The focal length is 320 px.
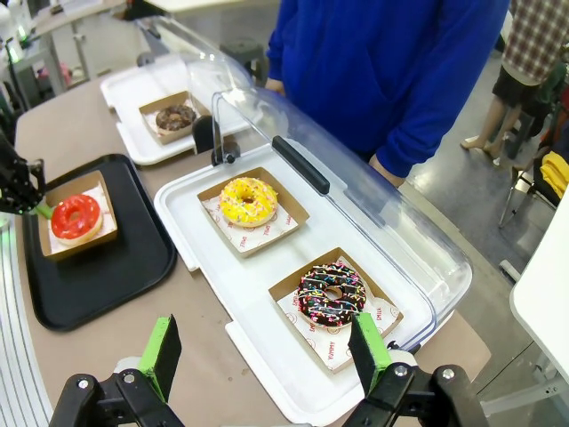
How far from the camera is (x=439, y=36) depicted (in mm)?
395

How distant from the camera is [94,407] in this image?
0.07 metres

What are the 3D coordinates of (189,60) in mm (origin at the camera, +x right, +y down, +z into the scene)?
(-171, -285, 513)

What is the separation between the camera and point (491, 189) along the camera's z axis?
1.94 metres

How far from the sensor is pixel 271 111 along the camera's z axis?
1.450 feet

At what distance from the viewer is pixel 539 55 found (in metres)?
1.33

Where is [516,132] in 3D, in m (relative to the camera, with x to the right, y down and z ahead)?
(1.991, -0.753, 2.186)

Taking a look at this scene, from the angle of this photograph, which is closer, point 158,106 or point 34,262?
point 34,262

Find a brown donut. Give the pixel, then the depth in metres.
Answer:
(175, 116), 0.664 metres

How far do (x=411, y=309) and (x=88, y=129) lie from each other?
0.81 m

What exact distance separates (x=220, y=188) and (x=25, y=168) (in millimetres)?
336

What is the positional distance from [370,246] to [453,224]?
1.46 m

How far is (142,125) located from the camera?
0.68m

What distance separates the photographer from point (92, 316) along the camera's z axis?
40.0 cm

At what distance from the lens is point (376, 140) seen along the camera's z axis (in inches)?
23.76

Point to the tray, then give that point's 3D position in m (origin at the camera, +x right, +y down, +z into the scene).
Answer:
(108, 277), at (-0.278, 0.090, 0.449)

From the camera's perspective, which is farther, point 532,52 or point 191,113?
point 532,52

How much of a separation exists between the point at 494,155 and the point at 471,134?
28.0cm

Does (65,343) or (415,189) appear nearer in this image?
(65,343)
